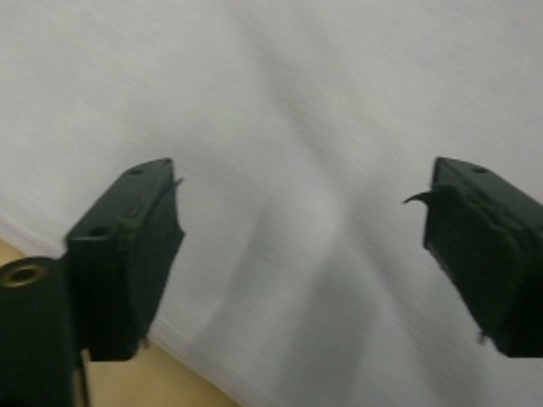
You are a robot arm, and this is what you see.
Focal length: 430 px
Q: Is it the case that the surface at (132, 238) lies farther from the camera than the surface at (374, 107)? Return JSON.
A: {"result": false}
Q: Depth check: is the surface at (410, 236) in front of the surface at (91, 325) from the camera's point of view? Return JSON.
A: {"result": false}
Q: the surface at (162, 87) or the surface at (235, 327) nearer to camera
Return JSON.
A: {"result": "surface at (235, 327)"}
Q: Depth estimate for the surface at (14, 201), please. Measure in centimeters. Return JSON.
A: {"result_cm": 15}
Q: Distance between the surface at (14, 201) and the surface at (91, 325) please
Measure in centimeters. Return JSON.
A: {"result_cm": 10}
